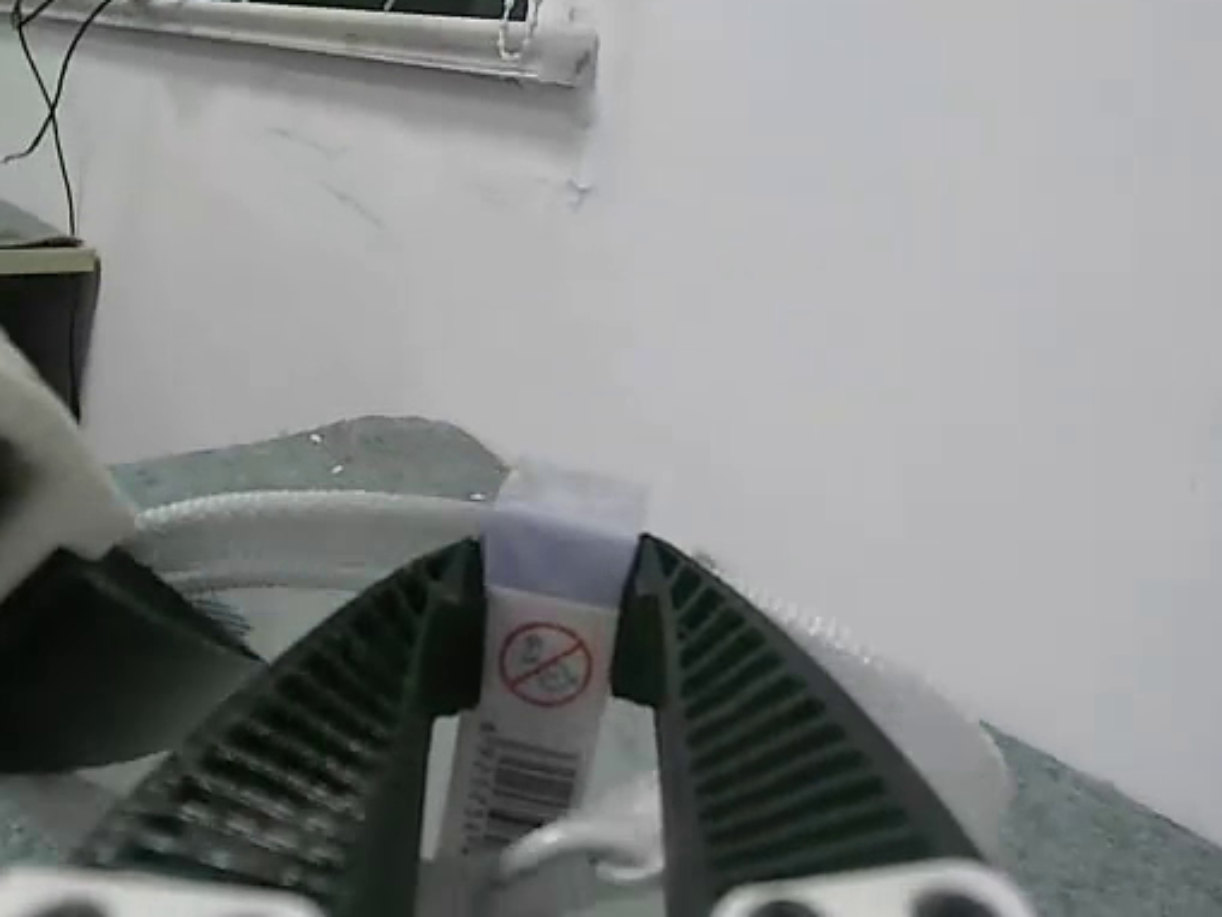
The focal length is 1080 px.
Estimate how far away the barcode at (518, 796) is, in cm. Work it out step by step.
Actual size ≈ 1.0 cm
Edge pixels: (490, 792), (570, 804)
Apparent size = √((570 - 490)² + (804 - 792)²) = 81 px
Distance = focal length · actual size / apparent size = 1080 · 1.0 / 81 = 13.3 cm
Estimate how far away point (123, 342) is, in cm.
115.2
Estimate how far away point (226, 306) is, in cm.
97.2
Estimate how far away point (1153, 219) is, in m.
0.410
